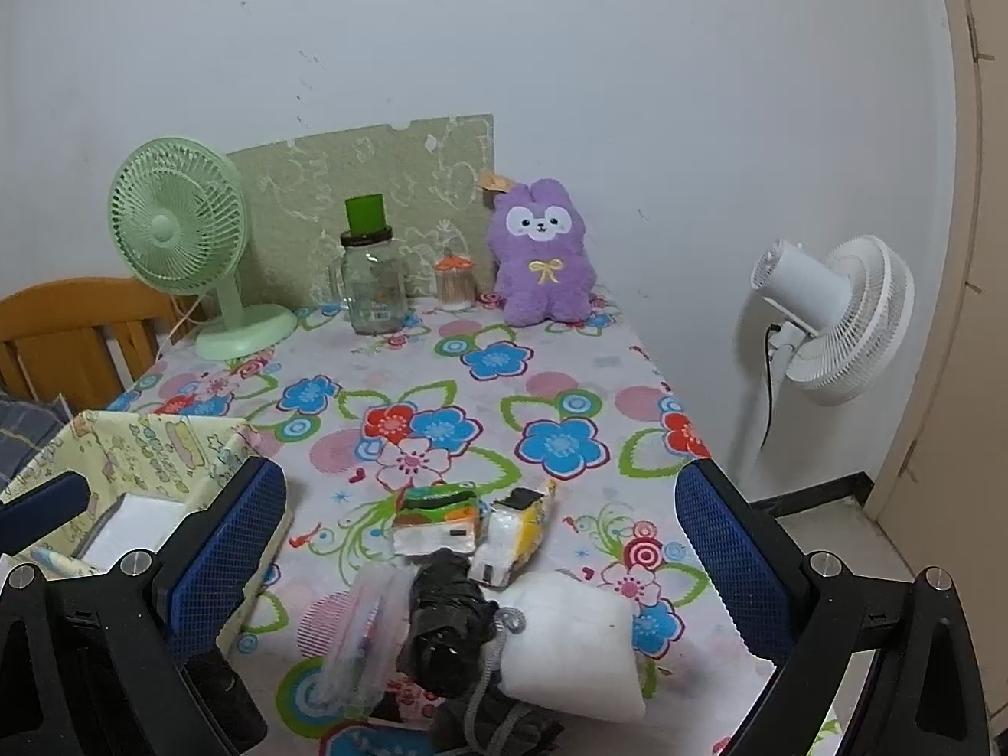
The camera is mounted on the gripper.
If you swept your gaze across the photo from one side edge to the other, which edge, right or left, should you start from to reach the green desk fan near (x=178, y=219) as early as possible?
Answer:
left
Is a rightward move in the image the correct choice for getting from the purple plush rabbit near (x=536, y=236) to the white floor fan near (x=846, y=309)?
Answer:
yes
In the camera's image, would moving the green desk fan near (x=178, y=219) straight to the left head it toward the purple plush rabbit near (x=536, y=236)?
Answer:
no
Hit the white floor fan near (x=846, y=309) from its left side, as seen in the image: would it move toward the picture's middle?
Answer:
no
